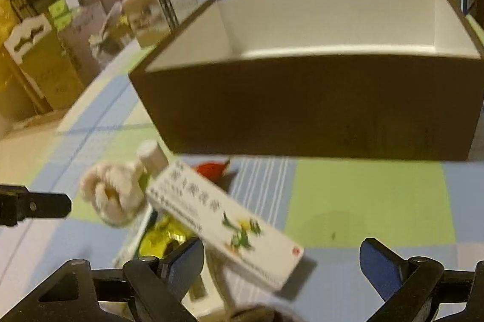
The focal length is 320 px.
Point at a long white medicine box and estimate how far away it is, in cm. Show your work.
Location: (225, 224)
Opposite edges: (208, 245), (239, 203)
Size in the image = sqrt((239 - 208)^2 + (245 - 203)^2) = 52 px
Physical size: about 4.0 cm
Depth = focal length * physical size / size in the image = 320 * 4.0 / 52 = 24.6 cm
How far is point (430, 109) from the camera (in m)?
0.247
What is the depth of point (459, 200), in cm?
25.7
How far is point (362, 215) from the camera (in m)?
0.270
